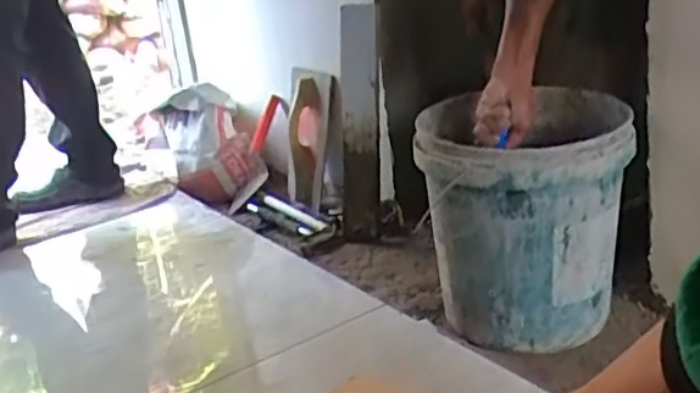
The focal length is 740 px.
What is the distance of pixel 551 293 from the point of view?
992mm

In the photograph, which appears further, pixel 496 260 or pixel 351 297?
pixel 351 297

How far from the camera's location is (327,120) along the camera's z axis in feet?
4.802

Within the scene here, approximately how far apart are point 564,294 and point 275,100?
0.792 meters

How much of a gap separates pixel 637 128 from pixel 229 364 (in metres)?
0.637

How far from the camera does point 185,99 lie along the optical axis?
180.7cm

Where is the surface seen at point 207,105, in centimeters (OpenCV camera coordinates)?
(-33.2, -21.2, 172.4)

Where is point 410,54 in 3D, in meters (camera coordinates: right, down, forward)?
(0.101, -0.237, 1.232)

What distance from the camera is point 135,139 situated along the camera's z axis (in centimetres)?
284.5

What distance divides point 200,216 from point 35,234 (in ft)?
1.434

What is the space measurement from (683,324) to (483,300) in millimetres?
724

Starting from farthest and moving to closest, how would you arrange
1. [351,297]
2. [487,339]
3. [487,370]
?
1. [351,297]
2. [487,339]
3. [487,370]

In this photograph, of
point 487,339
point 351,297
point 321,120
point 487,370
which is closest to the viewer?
point 487,370

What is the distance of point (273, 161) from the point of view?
5.529 ft

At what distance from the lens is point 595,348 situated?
1046 mm

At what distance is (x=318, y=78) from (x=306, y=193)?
0.269 m

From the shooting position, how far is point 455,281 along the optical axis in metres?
1.061

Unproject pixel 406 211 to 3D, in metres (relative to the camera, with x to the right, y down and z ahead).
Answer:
(0.112, 0.030, 1.452)

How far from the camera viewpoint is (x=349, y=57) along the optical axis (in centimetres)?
126.2

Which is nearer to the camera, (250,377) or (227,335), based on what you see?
(250,377)

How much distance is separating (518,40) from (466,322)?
0.400m

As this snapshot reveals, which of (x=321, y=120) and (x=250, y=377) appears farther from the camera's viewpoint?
(x=321, y=120)

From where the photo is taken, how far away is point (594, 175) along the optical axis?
0.925m
